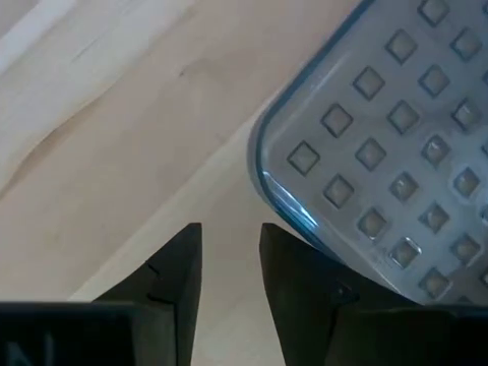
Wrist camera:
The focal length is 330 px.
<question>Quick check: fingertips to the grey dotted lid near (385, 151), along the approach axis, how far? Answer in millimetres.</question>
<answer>29 millimetres</answer>
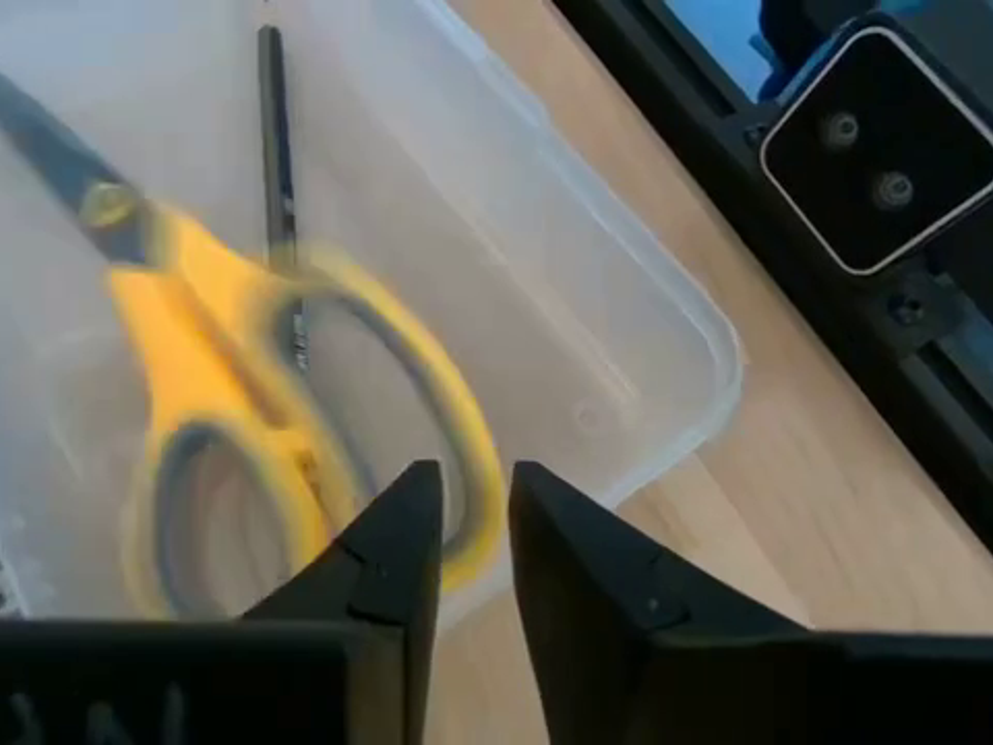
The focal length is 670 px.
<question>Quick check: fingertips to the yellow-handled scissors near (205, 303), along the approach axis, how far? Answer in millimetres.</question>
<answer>37 millimetres</answer>
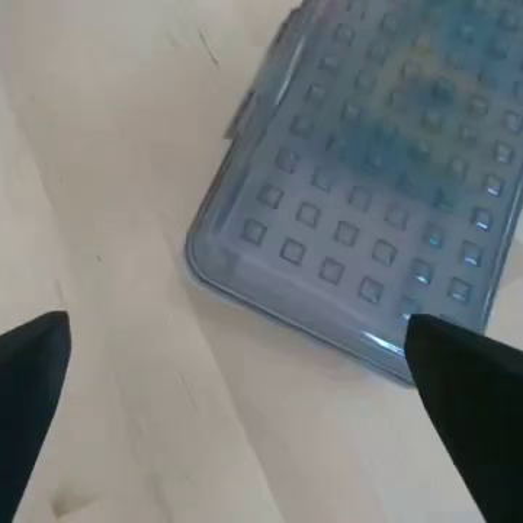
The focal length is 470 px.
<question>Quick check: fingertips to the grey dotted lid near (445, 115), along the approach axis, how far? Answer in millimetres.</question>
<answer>122 millimetres</answer>
